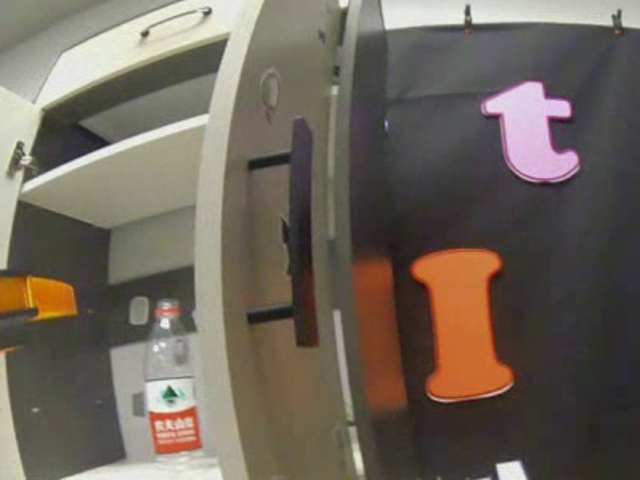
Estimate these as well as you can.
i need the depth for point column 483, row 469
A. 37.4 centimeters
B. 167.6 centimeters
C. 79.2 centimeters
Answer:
C
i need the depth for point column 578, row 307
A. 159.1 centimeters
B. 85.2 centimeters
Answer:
B
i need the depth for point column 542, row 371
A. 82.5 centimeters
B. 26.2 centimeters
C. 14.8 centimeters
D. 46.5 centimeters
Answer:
A
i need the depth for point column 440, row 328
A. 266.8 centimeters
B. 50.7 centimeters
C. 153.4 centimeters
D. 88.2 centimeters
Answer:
D
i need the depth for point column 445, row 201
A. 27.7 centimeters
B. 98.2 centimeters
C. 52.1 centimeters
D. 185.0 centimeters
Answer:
B
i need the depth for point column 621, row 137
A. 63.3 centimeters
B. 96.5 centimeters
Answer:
B
